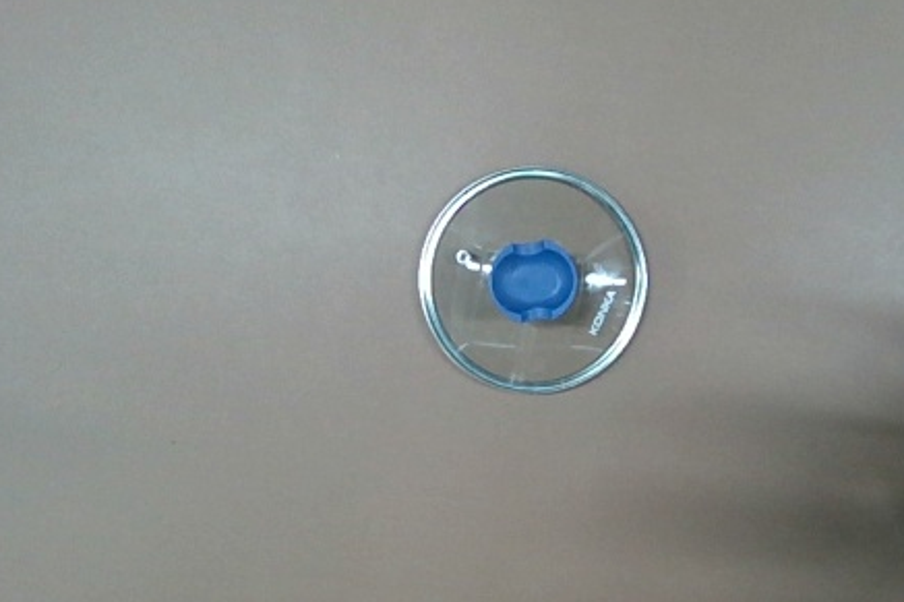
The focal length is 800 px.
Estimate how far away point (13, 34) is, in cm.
59.7
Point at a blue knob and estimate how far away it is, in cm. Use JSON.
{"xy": [534, 276], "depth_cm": 56.5}
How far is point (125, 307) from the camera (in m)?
0.616
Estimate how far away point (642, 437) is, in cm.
62.7
